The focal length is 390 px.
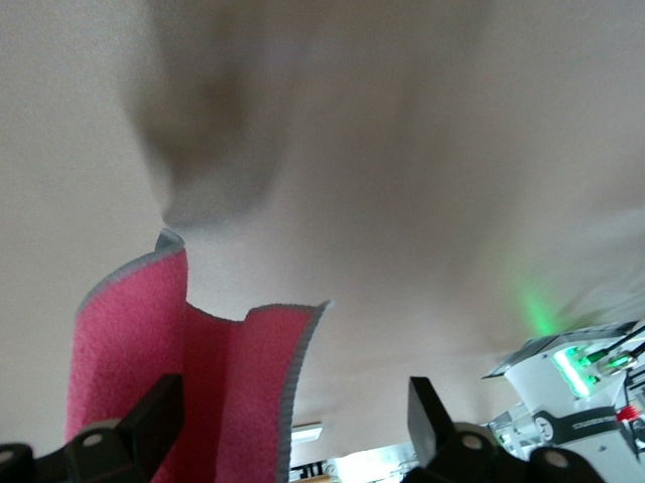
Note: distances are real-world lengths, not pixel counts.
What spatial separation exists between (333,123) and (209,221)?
11.2 cm

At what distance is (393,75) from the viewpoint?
0.698 feet

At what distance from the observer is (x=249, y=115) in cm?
21.5

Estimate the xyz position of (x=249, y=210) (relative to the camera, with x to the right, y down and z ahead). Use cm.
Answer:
(-5.3, -2.3, 27.3)

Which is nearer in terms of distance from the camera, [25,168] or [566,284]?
[25,168]

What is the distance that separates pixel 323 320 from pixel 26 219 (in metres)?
0.282

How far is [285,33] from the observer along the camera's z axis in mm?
184

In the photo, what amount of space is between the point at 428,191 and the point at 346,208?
0.064m

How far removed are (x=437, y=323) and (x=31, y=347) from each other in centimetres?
43.9

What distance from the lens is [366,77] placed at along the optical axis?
0.692ft

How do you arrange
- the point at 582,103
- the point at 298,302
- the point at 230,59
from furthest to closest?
the point at 298,302
the point at 582,103
the point at 230,59

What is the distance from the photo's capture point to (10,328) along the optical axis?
0.327m

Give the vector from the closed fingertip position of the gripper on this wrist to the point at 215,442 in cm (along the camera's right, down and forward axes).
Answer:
(-3.9, 3.1, 1.3)

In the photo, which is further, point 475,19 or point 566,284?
point 566,284

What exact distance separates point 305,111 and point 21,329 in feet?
1.024

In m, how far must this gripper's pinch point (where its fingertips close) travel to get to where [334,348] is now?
0.342

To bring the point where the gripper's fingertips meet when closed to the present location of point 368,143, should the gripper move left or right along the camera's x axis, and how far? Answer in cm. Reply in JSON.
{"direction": "right", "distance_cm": 3.8}

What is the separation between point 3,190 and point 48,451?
0.574 m

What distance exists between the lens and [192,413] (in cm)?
18.5

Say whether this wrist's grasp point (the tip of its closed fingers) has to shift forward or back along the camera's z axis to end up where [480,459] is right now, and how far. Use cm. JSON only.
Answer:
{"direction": "back", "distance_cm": 6.6}

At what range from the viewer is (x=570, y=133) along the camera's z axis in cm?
27.4

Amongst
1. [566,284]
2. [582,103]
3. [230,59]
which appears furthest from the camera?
[566,284]

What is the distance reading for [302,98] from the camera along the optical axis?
213 mm

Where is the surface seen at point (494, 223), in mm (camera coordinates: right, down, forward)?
(150, -17, 345)

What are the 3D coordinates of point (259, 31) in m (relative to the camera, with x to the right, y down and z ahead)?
(-0.031, -0.099, 0.181)

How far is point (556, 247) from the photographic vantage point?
1.317 feet

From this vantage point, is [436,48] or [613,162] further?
[613,162]
